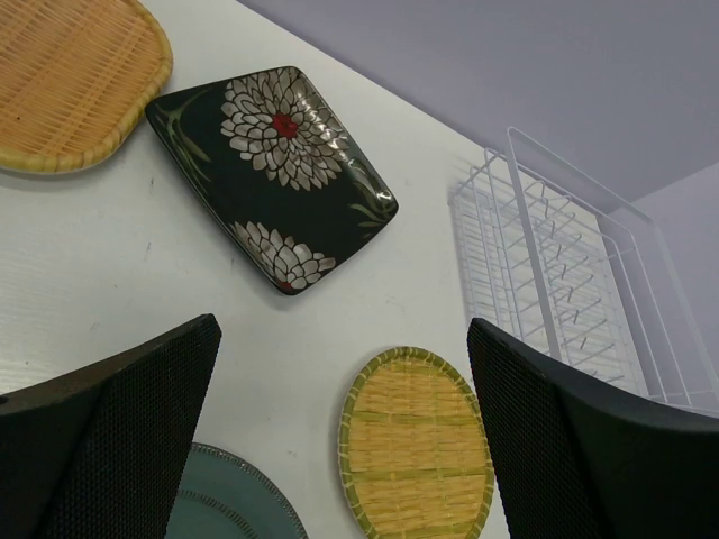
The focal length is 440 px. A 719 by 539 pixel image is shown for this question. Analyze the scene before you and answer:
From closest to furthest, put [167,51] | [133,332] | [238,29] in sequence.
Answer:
[133,332], [167,51], [238,29]

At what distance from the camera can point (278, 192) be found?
15.79 inches

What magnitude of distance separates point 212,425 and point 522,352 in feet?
0.831

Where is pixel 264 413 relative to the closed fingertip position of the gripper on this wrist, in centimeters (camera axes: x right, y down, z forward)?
(-6.3, 8.7, 17.7)

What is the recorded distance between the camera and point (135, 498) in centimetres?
9.8

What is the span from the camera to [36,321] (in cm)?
26.2

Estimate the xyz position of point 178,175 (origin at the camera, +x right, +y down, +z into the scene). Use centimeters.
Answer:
(-14.6, -7.8, 35.5)

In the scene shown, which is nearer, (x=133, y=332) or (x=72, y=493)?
(x=72, y=493)

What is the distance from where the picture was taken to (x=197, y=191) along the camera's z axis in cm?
34.0

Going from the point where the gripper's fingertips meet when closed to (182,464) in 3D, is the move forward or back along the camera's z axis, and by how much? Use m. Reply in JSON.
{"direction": "back", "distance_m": 0.026}

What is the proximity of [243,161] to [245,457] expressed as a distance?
9.62 inches

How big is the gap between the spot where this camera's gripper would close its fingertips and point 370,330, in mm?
269

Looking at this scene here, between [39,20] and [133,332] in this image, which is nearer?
[133,332]

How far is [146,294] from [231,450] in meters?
0.124

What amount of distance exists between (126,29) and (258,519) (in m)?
0.384

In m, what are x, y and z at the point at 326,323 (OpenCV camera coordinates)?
(-0.028, 0.045, 0.388)

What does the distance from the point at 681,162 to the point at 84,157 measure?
2.913ft

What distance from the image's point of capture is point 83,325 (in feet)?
0.908

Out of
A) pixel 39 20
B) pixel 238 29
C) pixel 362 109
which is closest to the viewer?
pixel 39 20

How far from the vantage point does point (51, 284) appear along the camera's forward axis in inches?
10.78

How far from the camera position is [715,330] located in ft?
2.309

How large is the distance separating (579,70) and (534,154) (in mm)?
169

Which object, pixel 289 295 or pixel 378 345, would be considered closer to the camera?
pixel 289 295

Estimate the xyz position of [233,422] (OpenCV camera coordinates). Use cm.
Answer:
(-8.8, 10.6, 31.0)

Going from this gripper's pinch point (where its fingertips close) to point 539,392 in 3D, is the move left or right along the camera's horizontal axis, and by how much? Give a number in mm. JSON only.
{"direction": "right", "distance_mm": 44}

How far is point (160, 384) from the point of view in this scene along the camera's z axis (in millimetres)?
109

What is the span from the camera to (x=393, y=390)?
38.8cm
